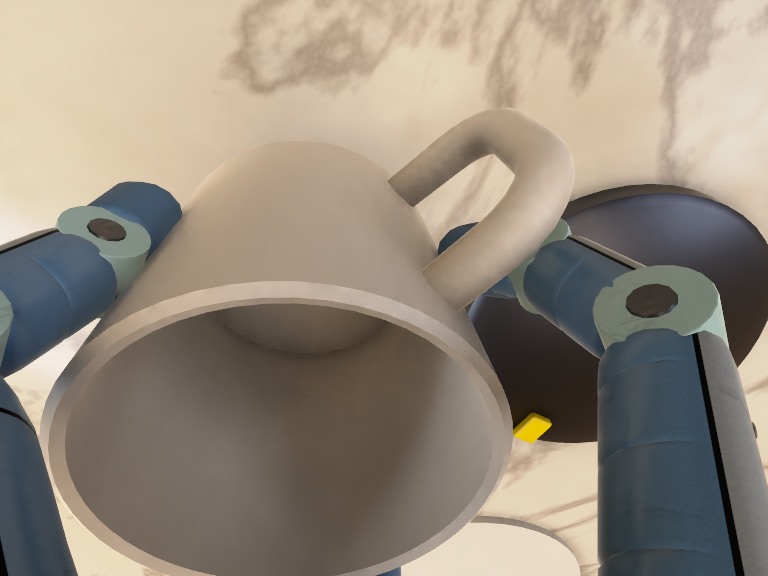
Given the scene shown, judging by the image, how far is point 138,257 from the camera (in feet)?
0.301

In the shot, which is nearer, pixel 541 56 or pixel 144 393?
pixel 144 393

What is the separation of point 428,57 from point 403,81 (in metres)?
0.014

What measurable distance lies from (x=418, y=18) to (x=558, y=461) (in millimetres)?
310

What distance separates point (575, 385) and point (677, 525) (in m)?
0.256

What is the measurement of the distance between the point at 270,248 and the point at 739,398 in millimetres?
70

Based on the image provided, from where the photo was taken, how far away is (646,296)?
7.5cm

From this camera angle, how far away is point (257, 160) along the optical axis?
12.9 cm

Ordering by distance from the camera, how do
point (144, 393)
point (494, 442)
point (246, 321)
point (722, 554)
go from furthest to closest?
point (246, 321) → point (144, 393) → point (494, 442) → point (722, 554)

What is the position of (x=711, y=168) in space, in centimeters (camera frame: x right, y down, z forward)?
(16.2, -5.9, 23.6)

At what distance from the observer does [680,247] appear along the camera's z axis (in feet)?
0.790

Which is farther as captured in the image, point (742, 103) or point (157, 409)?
point (742, 103)

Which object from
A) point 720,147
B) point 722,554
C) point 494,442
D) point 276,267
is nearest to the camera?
point 722,554

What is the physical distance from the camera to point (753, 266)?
250 mm

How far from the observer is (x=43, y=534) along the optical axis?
50mm

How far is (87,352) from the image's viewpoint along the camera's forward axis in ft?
0.243

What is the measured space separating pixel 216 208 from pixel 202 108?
129mm

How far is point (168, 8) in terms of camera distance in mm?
187

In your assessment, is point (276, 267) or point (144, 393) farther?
point (144, 393)

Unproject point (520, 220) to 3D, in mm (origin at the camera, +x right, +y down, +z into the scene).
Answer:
(24, -12, 83)

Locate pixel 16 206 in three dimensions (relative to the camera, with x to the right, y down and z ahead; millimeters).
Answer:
(-175, -39, 226)

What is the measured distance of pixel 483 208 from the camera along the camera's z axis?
0.241m

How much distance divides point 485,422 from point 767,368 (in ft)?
1.035
